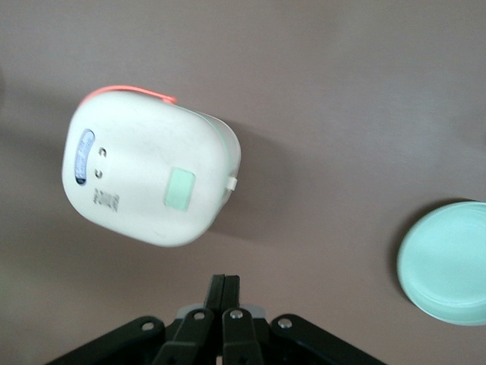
From where this photo was taken, how far away is the oval panel at column 86, row 146? Report lengths in centimetres. 31.8 cm.
Which lies at the greater depth: the whole lid at column 448, row 262 or the small pale green rectangle at column 181, row 187? The whole lid.
So how long's the small pale green rectangle at column 181, row 187? Report lengths in centimetres. 4.4 cm.
Does the small pale green rectangle at column 181, row 187 have a width larger than 6 cm? True or false? False.
I'm wondering how far the oval panel at column 86, row 146 is from the whole lid at column 448, row 262. Report lengths in centimetres. 53.9 cm.
